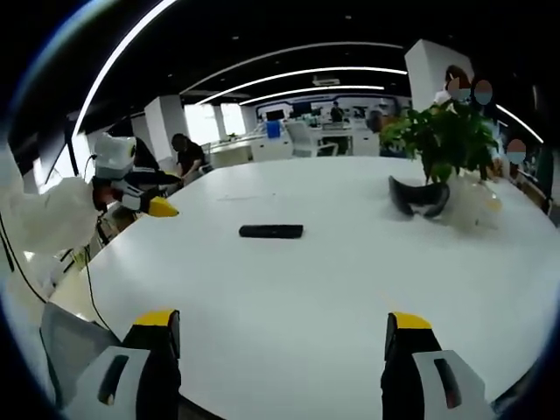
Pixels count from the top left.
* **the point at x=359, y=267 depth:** 11 inches.
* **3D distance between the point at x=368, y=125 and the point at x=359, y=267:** 118 inches.
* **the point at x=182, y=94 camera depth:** 122 inches.
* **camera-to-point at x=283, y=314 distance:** 9 inches.
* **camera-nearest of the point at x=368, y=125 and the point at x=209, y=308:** The point at x=209, y=308.
